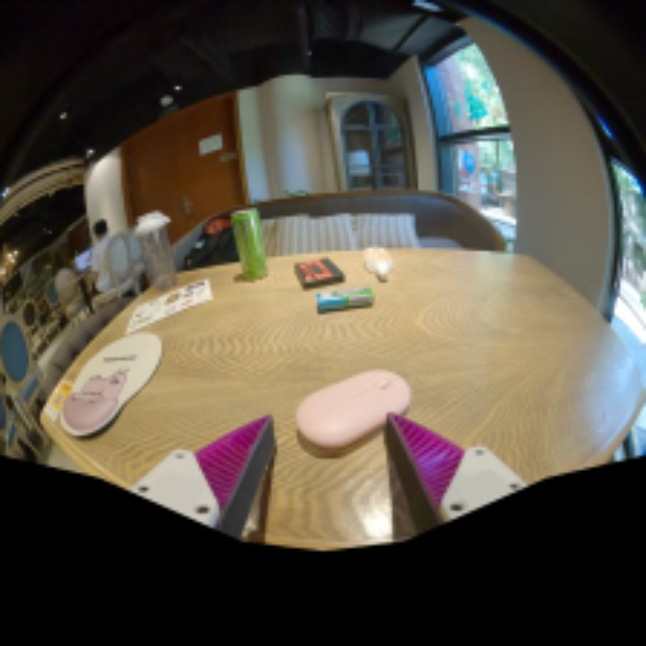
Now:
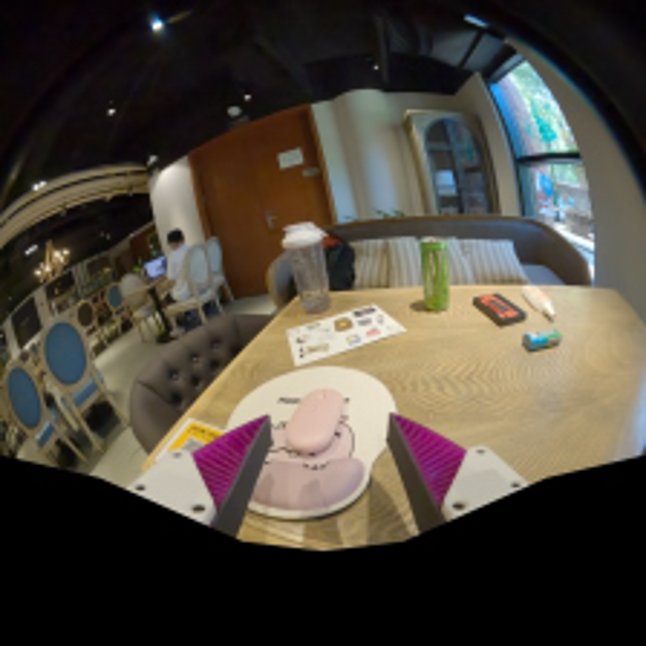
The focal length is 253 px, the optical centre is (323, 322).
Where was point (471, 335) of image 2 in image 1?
[265, 300]
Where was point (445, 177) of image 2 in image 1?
[359, 157]
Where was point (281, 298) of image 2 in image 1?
hidden
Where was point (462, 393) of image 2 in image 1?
[214, 352]
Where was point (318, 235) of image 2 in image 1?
[161, 221]
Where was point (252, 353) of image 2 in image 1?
[109, 328]
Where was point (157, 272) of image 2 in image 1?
[85, 264]
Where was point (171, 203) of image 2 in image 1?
[102, 194]
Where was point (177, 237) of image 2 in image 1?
[102, 229]
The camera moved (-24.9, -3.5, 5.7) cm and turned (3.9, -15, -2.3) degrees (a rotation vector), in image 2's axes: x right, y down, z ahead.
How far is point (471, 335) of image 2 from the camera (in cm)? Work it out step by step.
Match in image 1: (265, 300)
Lens distortion: too large to triangulate
Estimated depth ≈ 39.7 cm
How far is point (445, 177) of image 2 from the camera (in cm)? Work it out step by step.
Match in image 1: (359, 157)
Lens distortion: too large to triangulate
Estimated depth ≈ 201.4 cm
